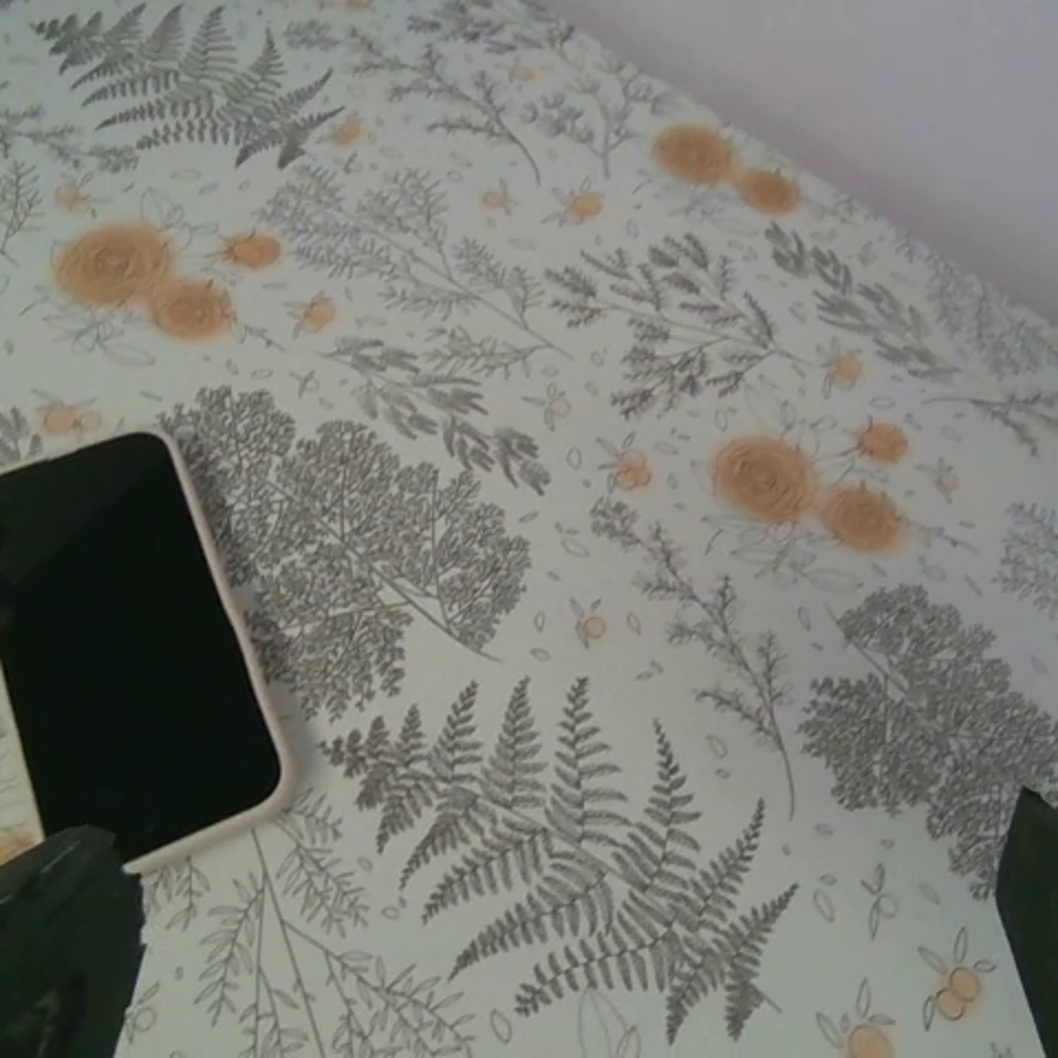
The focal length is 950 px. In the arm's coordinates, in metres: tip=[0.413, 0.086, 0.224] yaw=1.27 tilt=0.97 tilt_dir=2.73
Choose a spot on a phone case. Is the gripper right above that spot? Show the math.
Phone case: at (272, 805)
Where the gripper would land: (489, 1008)
Offset right in the image ≈ -0.069 m
Offset up in the image ≈ 0.054 m
Image right, in the arm's axes = (cos(yaw), sin(yaw)) = (cos(1.27), sin(1.27)) = (0.296, 0.955)
Image up, in the arm's axes = (-sin(yaw), cos(yaw)) = (-0.955, 0.296)
Move = offset right * image right + offset up * image up = -0.069 * (0.296, 0.955) + 0.054 * (-0.955, 0.296) = (-0.072, -0.050) m
New position = tip + move = (0.413, 0.086) + (-0.072, -0.050) = (0.341, 0.036) m
Distance to move = sqrt((-0.072)^2 + (-0.050)^2) = 0.088 m
Lined up (within 0.02 m)? 0.088 >= 0.02, so no
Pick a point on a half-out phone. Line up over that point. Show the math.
Half-out phone: at (135, 693)
Where the gripper would land: (489, 1008)
Offset right in the image ≈ -0.116 m
Offset up in the image ≈ 0.087 m
Image right, in the arm's axes = (cos(yaw), sin(yaw)) = (cos(1.27), sin(1.27)) = (0.296, 0.955)
Image up, in the arm's axes = (-sin(yaw), cos(yaw)) = (-0.955, 0.296)
Move = offset right * image right + offset up * image up = -0.116 * (0.296, 0.955) + 0.087 * (-0.955, 0.296) = (-0.117, -0.085) m
New position = tip + move = (0.413, 0.086) + (-0.117, -0.085) = (0.296, 0.001) m
Distance to move = sqrt((-0.117)^2 + (-0.085)^2) = 0.145 m
Lined up before moving (within 0.02 m)? 0.145 >= 0.02, so no
